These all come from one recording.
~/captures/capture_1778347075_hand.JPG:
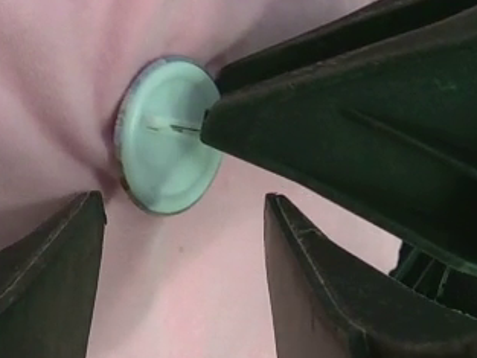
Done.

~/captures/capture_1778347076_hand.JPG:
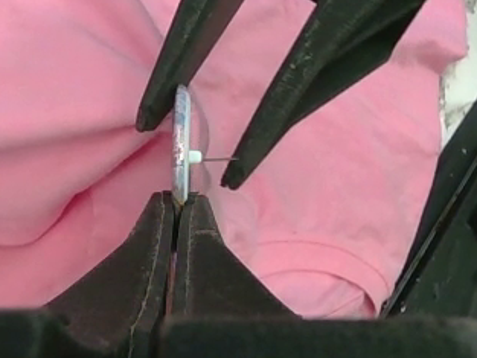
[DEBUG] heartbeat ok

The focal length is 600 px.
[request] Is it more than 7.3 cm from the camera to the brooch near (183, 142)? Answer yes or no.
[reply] Yes
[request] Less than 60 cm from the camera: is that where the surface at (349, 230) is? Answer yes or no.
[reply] Yes
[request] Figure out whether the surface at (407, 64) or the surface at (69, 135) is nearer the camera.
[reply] The surface at (69, 135)
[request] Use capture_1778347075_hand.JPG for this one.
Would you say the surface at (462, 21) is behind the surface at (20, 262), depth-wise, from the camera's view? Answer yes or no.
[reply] Yes
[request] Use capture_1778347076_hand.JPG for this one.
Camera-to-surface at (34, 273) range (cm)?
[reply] Around 28.5 cm
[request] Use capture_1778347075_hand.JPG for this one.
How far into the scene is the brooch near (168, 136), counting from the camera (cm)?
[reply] Around 16.0 cm
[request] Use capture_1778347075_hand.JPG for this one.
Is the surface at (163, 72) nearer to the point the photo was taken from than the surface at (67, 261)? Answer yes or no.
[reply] No
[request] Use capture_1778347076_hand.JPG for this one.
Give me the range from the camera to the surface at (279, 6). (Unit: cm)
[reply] Around 42.3 cm
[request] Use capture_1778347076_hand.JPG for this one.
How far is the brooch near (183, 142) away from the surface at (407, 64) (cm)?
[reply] Around 37.3 cm
